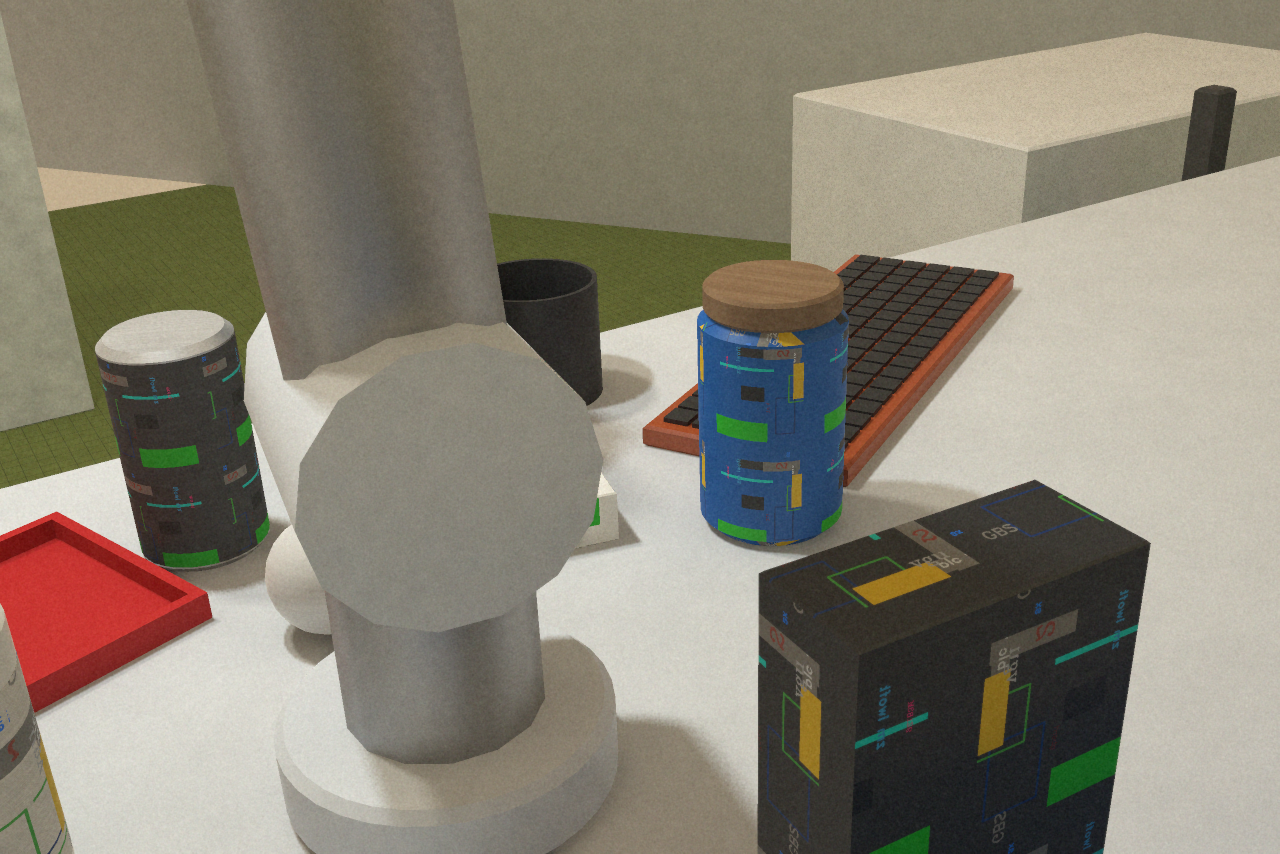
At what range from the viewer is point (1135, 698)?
550 mm

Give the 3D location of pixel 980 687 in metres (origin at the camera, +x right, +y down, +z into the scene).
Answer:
(0.085, 0.065, 0.324)

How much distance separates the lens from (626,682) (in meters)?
0.57

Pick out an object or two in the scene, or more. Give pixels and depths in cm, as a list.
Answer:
- jar [772,400]: 63.1 cm

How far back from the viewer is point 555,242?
4207 mm

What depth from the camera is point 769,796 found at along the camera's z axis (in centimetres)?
35.5

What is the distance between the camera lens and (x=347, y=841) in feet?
1.52

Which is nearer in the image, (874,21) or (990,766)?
(990,766)

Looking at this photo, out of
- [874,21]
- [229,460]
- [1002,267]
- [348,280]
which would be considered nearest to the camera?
[348,280]

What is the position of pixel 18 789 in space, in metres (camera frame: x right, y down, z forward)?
(-0.206, 0.120, 0.430)

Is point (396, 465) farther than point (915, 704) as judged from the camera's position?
Yes

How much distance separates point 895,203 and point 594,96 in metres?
2.58

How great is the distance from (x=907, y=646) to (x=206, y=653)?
403mm

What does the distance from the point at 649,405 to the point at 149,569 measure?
325 mm

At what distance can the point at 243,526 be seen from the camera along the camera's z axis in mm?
671

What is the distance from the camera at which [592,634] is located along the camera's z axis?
607 mm

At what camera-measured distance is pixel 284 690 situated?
0.58 meters

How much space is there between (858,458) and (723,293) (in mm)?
156
